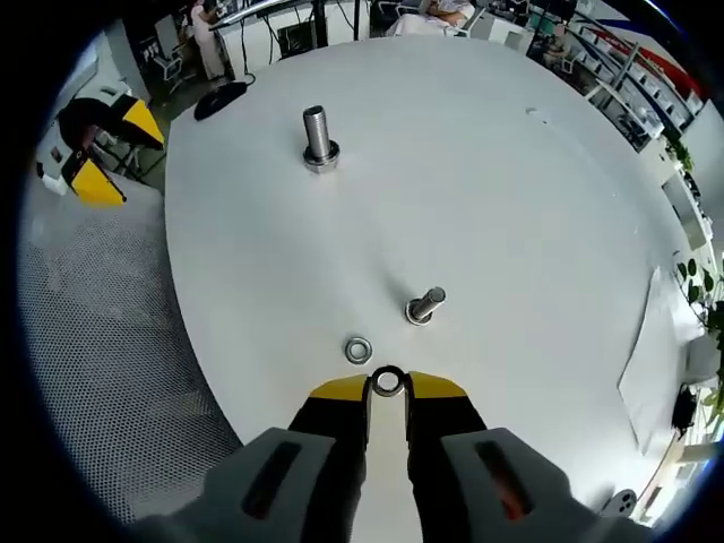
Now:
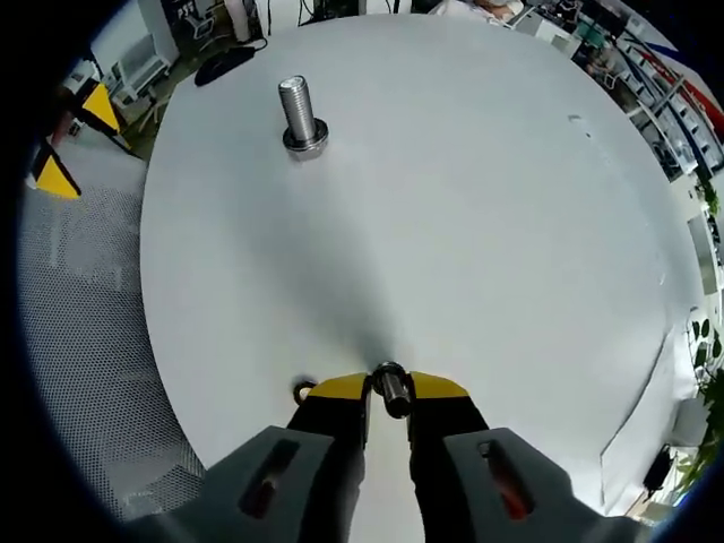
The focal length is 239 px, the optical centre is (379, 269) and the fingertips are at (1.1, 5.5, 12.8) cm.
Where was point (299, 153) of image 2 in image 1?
[318, 166]
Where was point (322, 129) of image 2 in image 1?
[334, 147]
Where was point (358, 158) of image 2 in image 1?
[365, 169]
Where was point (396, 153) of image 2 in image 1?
[394, 162]
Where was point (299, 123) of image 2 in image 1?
[317, 143]
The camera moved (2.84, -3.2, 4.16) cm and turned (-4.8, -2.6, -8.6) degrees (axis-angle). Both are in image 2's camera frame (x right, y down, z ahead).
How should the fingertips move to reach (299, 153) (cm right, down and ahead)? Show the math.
Match in image 1: (318, 166)
Lens distortion: too large to triangulate
Estimated depth ≈ 15.9 cm
Right of the camera ≈ -6.1 cm
Down from the camera ≈ -8.8 cm
From the fingertips = (right, down, depth) - fingertips = (-6.1, -8.8, 15.9) - (1.1, 5.5, 12.8) = (-7.2, -14.3, 3.1) cm
Between the fingers? no
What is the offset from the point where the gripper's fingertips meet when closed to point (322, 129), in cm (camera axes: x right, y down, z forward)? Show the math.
Match in image 1: (334, 147)
Lens distortion: too large to triangulate
Estimated depth ≈ 15.7 cm
Right of the camera ≈ -4.3 cm
Down from the camera ≈ -10.7 cm
From the fingertips = (right, down, depth) - fingertips = (-4.3, -10.7, 15.7) - (1.1, 5.5, 12.8) = (-5.4, -16.2, 2.9) cm
Between the fingers? no
